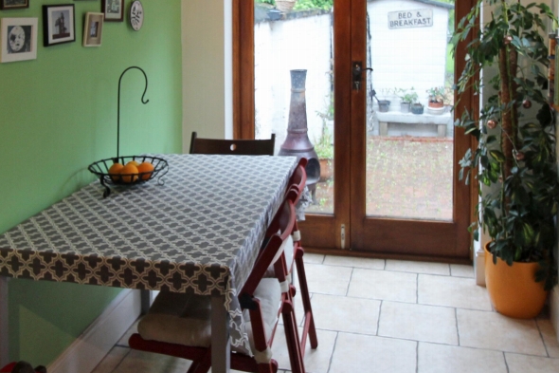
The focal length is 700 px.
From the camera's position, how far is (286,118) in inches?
161

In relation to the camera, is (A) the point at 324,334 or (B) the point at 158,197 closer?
(B) the point at 158,197

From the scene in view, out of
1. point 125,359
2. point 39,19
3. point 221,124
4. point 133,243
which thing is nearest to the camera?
point 133,243

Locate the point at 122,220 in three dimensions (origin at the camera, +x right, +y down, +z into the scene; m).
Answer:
(-0.51, 0.11, 2.29)

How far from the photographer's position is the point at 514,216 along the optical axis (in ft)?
10.5

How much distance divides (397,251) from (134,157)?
70.6 inches

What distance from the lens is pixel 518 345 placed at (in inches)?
123

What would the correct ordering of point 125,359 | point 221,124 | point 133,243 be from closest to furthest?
1. point 133,243
2. point 125,359
3. point 221,124

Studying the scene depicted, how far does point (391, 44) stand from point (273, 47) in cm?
67

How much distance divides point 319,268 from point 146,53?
1525 millimetres

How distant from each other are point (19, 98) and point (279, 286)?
1094 millimetres

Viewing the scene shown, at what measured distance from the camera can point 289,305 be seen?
7.74ft

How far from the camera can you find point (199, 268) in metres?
1.86

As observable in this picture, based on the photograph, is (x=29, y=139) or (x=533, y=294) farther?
(x=533, y=294)

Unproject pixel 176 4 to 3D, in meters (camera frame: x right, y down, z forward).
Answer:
(-0.57, -1.01, 3.77)

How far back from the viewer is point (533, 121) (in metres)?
3.37

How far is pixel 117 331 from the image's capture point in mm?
3154

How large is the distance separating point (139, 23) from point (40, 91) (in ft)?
3.00

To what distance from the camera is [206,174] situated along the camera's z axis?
2.89 m

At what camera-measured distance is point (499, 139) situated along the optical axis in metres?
3.47

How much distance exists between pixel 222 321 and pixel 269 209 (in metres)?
0.66

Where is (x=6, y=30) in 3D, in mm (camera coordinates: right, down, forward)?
(-899, -510, 2225)

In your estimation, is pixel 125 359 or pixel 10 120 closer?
pixel 10 120
